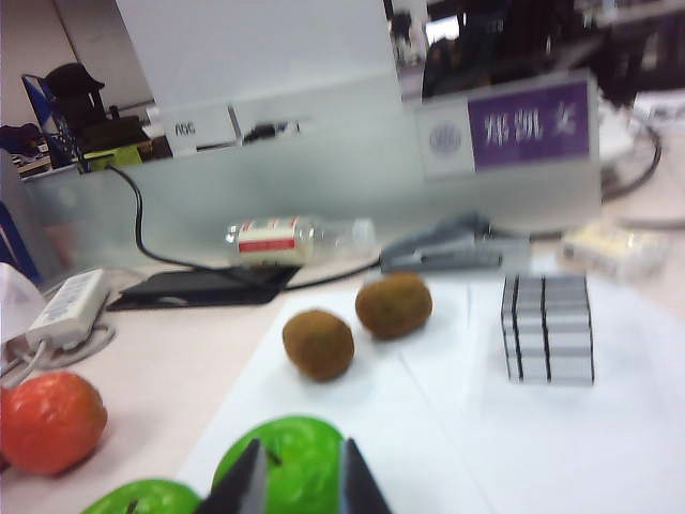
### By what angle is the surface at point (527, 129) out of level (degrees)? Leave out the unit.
89

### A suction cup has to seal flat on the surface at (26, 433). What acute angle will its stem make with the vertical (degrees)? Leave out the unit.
68

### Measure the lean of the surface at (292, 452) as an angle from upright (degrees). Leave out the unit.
89

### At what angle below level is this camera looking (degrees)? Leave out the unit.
23

